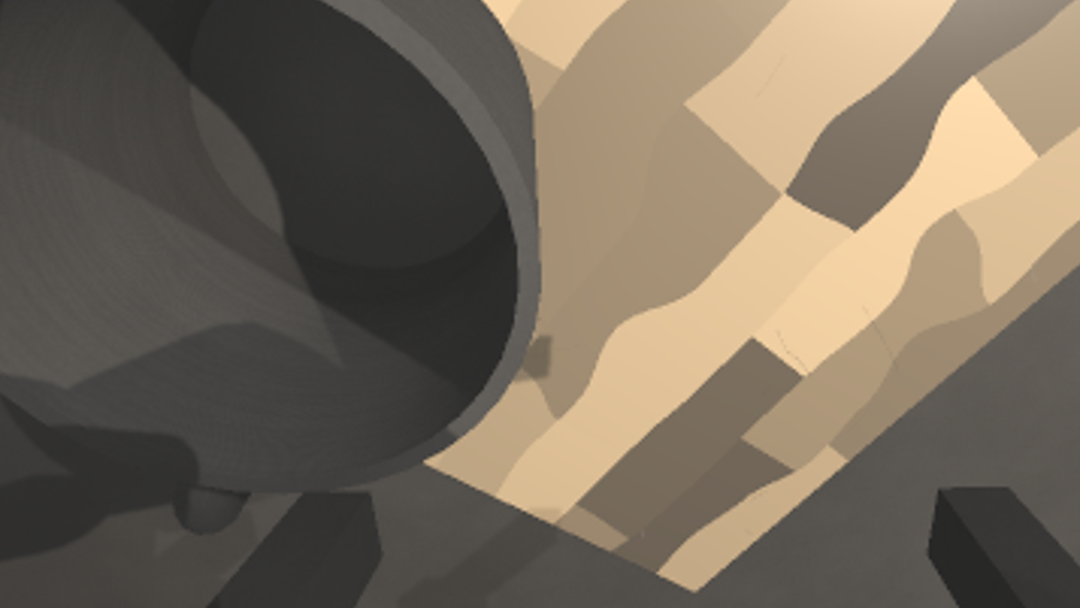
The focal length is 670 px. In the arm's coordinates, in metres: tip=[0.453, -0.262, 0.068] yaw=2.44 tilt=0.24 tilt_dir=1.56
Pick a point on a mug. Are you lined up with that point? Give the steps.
Mug: pixel (213, 195)
Where the gripper would land: (597, 273)
Error right in the picture ≈ -0.082 m
Error up in the picture ≈ 0.032 m
Picture right, in the arm's axes = (cos(yaw), sin(yaw)) = (cos(2.44), sin(2.44)) = (-0.764, 0.645)
Picture up, in the arm's axes = (-sin(yaw), cos(yaw)) = (-0.645, -0.764)
Move = error right * picture right + error up * picture up = -0.082 * (-0.764, 0.645) + 0.032 * (-0.645, -0.764) = (0.042, -0.077) m
New position = tip + move = (0.453, -0.262) + (0.042, -0.077) = (0.495, -0.339) m
Length of the move = sqrt(0.042^2 + (-0.077)^2) = 0.088 m
Lined up (within 0.02 m)? 0.088 >= 0.02, so no
